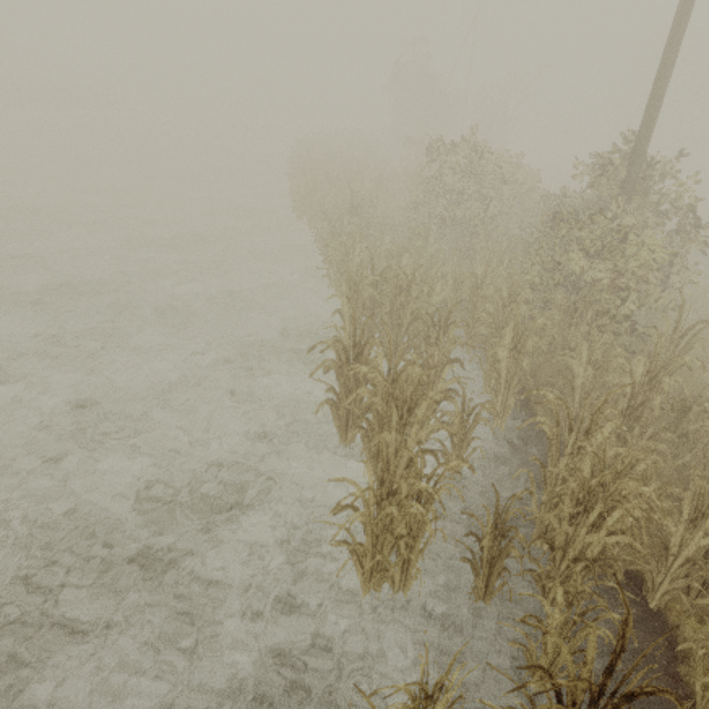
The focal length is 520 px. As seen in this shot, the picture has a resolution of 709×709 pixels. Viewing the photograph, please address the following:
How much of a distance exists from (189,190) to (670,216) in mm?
18403

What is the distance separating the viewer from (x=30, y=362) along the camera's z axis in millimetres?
8065

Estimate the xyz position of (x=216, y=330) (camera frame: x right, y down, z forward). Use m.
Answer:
(-2.64, -0.42, 10.08)

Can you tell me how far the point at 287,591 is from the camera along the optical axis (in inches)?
186

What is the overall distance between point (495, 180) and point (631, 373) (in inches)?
396

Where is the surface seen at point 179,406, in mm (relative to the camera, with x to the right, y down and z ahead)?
(-2522, 778, 7461)

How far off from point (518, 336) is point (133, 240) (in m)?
11.8

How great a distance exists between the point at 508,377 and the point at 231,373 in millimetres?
4378

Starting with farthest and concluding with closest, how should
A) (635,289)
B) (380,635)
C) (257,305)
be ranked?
(257,305) > (635,289) > (380,635)

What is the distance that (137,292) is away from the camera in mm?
11319

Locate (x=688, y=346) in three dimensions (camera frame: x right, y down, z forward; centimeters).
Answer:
(499, -9, 776)

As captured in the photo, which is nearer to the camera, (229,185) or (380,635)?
(380,635)

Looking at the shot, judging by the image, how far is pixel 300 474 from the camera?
20.9 feet

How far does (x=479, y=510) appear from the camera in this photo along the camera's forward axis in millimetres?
6012

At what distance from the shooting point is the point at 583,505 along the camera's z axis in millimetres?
4209

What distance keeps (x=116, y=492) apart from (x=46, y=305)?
19.6 feet

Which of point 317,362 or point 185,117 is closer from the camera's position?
point 317,362

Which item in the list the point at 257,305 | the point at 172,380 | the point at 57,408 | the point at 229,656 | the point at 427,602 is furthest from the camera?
the point at 257,305

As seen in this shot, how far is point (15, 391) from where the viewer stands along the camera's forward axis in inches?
287

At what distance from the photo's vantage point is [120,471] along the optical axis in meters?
6.02

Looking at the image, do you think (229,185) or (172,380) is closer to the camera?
(172,380)

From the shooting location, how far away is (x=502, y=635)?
4.46 metres
